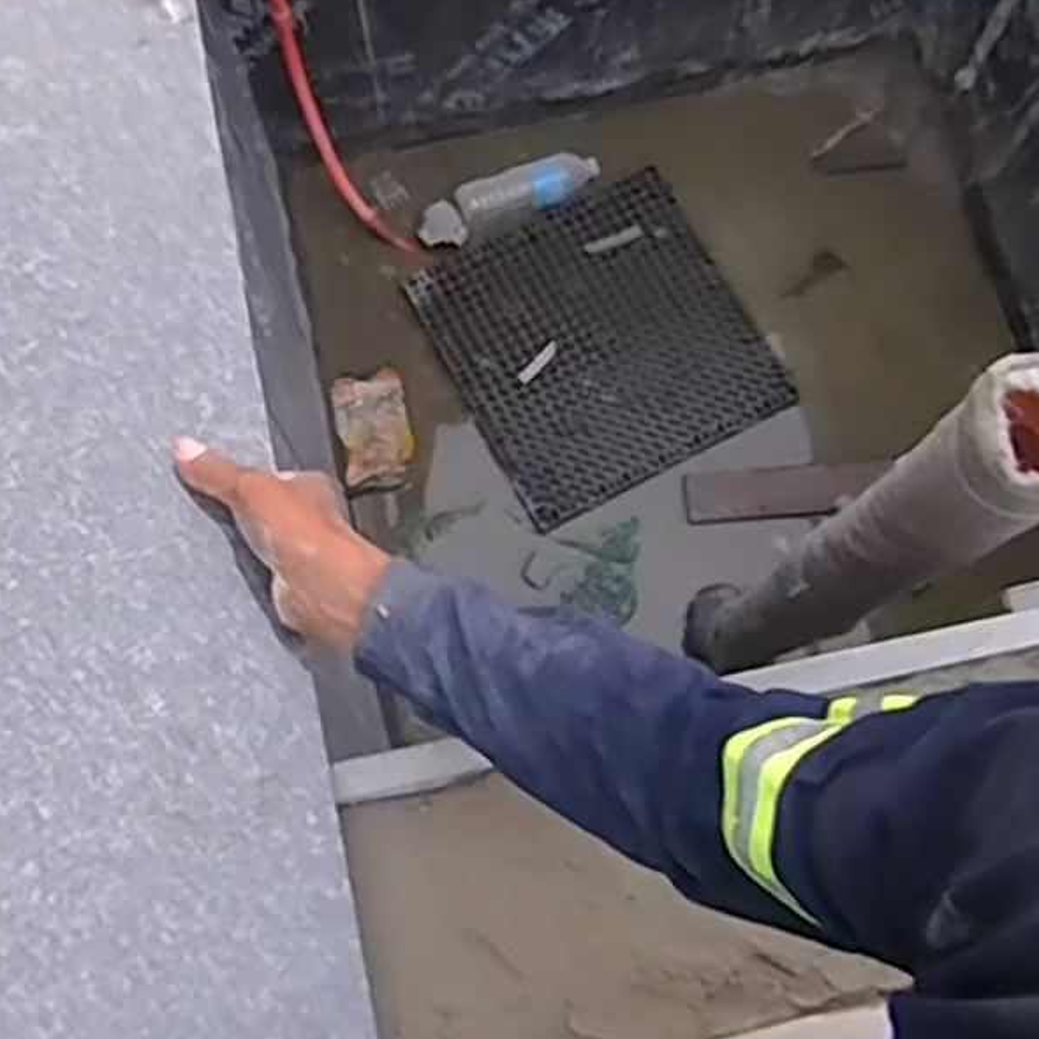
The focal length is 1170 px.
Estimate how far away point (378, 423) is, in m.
1.913
